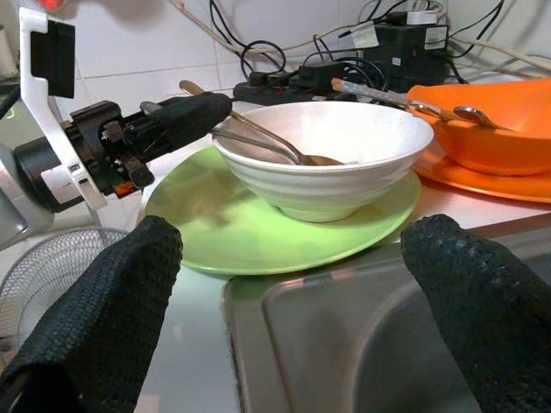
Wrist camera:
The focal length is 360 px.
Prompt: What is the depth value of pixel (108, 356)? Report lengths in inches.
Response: 2.4

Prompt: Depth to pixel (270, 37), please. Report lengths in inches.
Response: 29.9

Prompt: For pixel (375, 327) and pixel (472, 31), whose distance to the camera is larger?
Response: pixel (472, 31)

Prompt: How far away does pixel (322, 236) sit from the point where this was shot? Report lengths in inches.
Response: 9.5

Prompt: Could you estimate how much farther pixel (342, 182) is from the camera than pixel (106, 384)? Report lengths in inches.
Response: 5.9

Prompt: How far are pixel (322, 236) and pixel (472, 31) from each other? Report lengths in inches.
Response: 23.3

